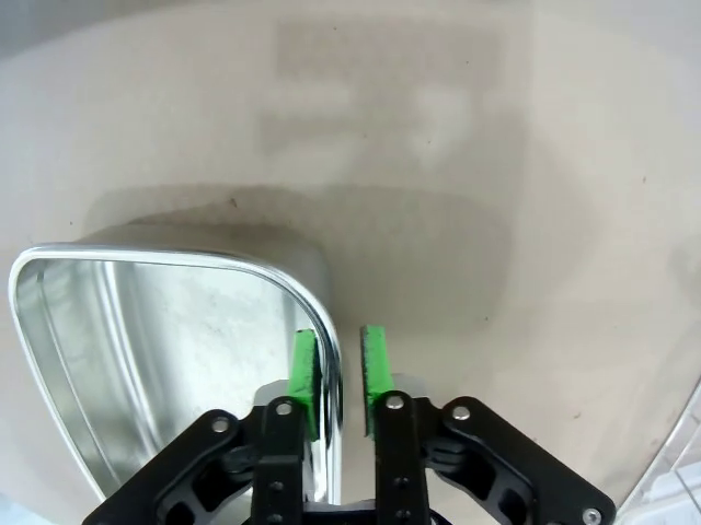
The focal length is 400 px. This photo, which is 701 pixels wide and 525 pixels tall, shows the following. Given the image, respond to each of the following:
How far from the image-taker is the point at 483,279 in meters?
0.152

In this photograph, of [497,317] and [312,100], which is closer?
[312,100]

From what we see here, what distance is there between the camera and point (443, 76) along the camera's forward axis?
124mm

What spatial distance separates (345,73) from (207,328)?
121 millimetres

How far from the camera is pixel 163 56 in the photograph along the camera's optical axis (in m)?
0.126

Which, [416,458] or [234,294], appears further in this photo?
[234,294]

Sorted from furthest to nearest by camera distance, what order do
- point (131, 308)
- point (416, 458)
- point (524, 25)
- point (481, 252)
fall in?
point (131, 308), point (481, 252), point (524, 25), point (416, 458)

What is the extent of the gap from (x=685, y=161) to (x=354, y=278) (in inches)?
6.12

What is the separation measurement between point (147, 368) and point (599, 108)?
0.235m

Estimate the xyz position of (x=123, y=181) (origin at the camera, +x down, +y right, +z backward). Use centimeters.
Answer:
(-3.8, -9.6, -14.6)

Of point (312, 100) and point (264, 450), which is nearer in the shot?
point (264, 450)

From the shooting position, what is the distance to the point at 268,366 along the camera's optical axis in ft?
0.573

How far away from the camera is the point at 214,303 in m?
0.165

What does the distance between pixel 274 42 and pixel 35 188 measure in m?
0.138

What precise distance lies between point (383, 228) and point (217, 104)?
0.078m

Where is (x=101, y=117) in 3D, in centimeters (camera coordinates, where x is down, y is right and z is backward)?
(-6.5, -10.5, -13.6)

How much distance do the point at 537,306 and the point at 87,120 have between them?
208mm

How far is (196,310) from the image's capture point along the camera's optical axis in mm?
166

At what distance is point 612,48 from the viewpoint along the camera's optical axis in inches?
4.38

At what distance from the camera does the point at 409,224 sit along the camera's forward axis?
14.6 cm

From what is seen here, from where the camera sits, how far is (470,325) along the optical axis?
6.30 inches

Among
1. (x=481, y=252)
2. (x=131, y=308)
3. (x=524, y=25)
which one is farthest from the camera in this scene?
(x=131, y=308)

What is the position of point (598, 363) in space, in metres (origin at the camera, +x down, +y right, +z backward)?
(0.045, 0.120, -0.164)
